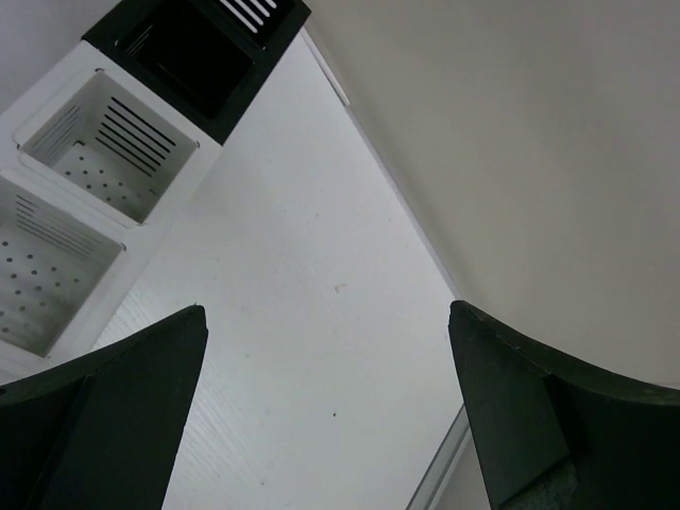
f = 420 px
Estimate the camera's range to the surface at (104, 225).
It's 24.7 centimeters away.
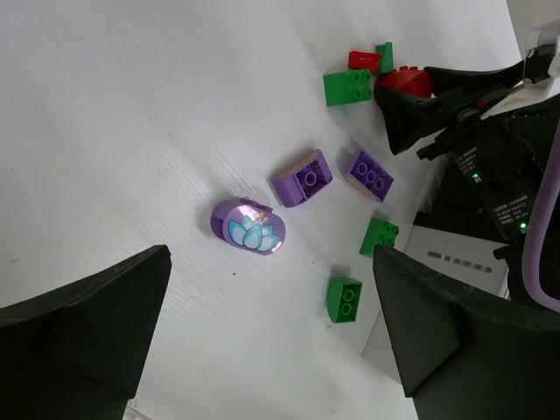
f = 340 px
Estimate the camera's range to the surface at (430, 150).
It's 34.2 centimeters away.
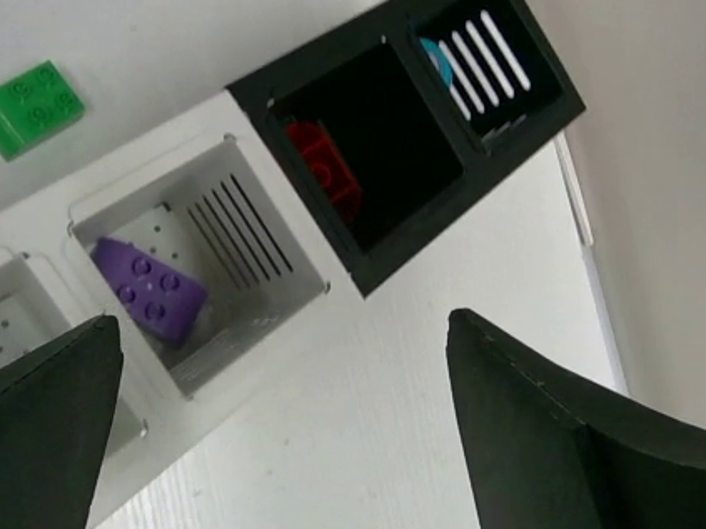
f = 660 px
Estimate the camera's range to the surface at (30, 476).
It's 9.9 centimeters away.
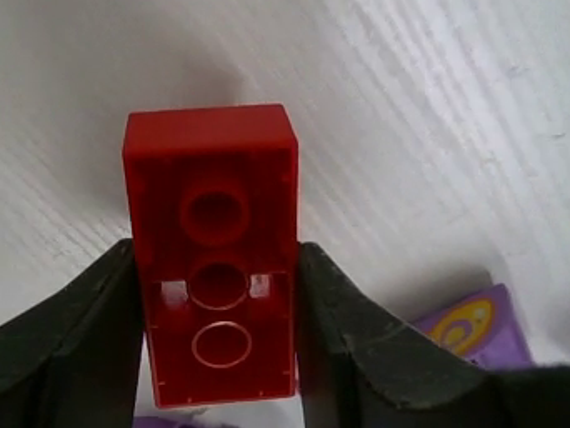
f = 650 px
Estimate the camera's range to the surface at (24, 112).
It's 13.9 centimeters away.
